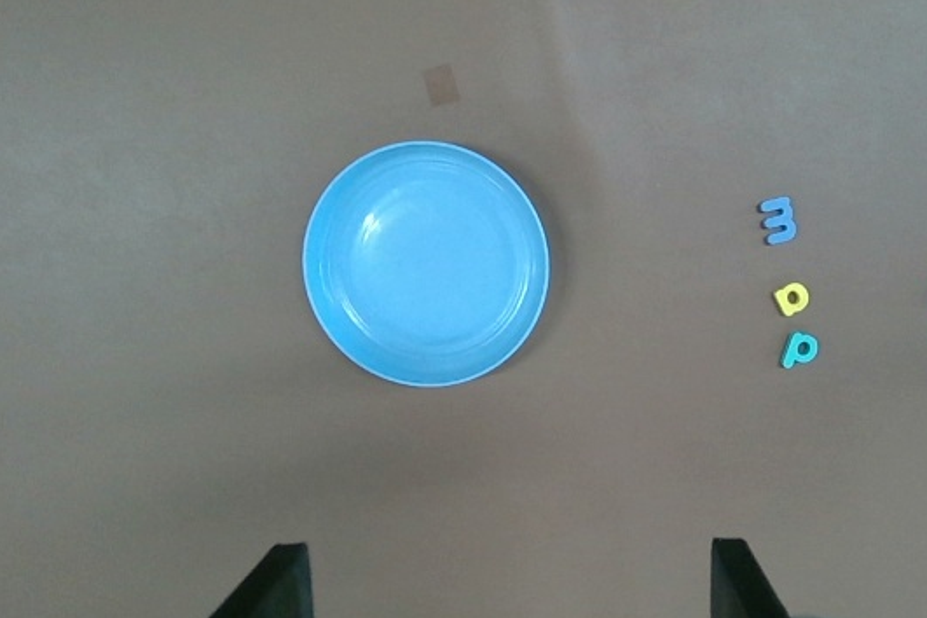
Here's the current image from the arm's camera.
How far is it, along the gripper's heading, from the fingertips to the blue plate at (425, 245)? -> 40.3cm
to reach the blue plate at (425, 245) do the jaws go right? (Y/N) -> N
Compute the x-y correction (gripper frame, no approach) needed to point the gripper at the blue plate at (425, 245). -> 10.0cm to the left, 7.0cm up
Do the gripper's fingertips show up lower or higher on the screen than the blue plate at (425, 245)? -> lower
